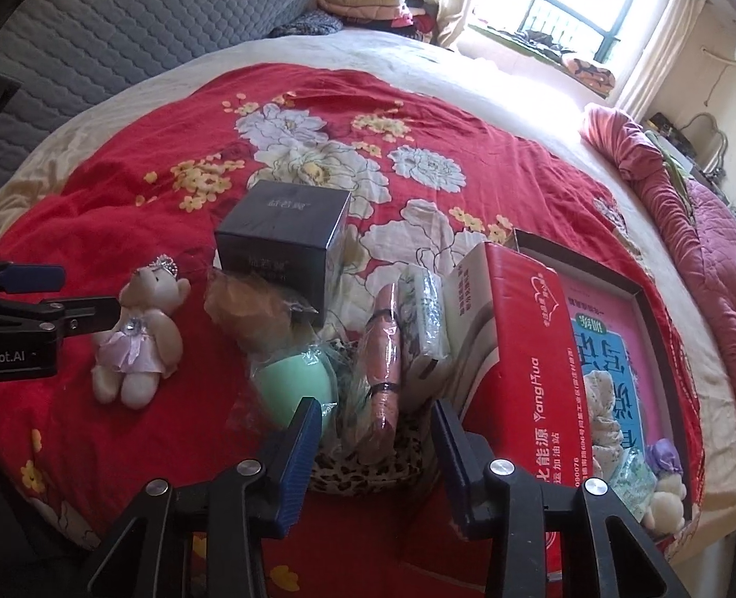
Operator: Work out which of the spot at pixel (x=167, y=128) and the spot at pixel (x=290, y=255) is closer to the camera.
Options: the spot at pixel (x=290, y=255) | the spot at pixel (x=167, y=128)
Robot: the spot at pixel (x=290, y=255)
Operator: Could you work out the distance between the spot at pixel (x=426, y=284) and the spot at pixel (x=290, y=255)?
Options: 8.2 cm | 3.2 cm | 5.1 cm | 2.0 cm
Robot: 8.2 cm
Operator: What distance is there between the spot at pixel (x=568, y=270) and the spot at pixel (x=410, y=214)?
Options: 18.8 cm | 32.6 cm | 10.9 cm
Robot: 18.8 cm
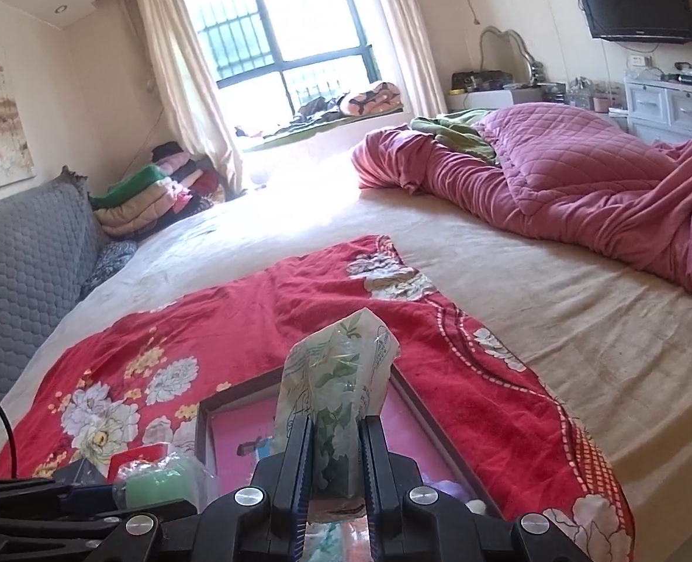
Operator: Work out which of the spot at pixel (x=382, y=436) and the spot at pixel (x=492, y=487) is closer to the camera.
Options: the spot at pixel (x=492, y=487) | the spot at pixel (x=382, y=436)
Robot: the spot at pixel (x=382, y=436)
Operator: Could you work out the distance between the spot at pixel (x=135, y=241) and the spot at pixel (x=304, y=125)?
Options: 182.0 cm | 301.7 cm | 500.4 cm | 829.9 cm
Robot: 182.0 cm
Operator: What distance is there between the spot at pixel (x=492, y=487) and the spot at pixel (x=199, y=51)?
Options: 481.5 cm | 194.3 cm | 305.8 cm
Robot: 305.8 cm
